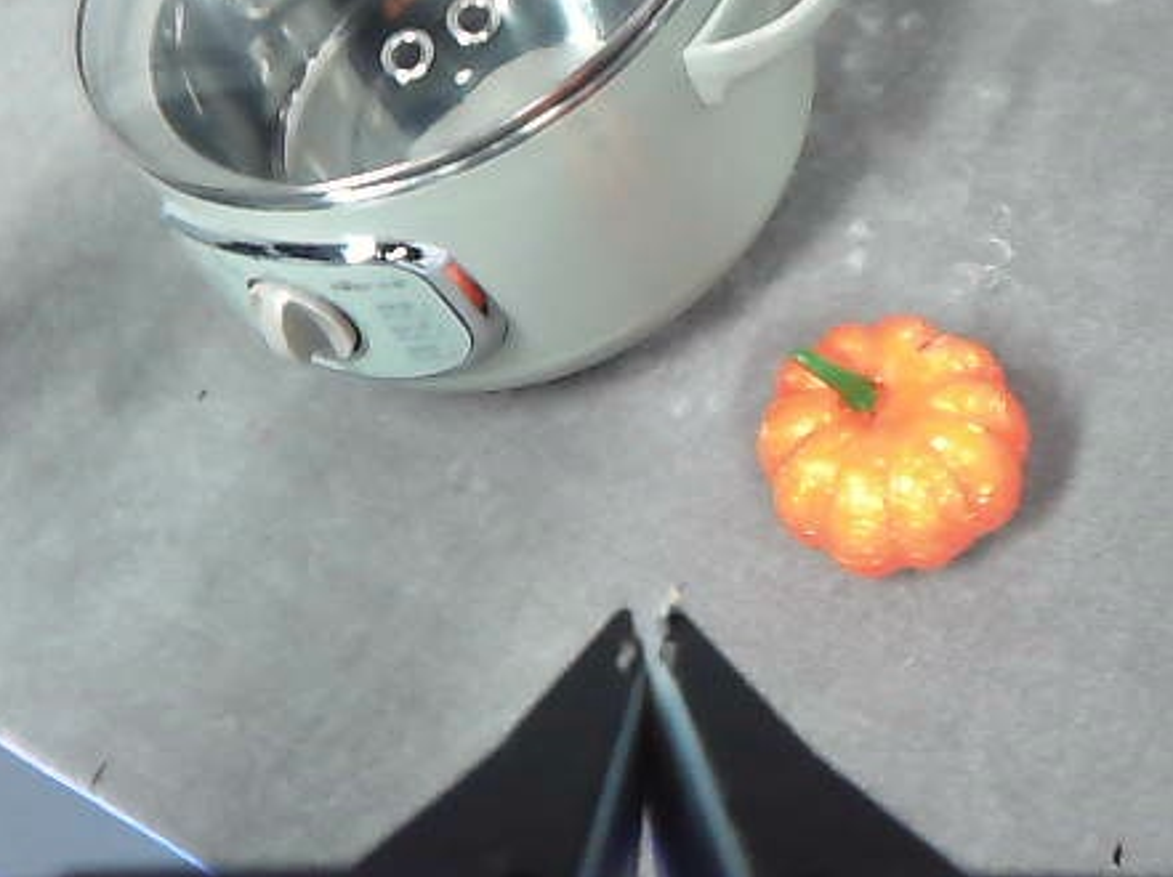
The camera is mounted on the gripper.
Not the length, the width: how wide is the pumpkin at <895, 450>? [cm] 8.1 centimetres.
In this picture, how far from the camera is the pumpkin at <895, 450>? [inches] 14.3 inches.
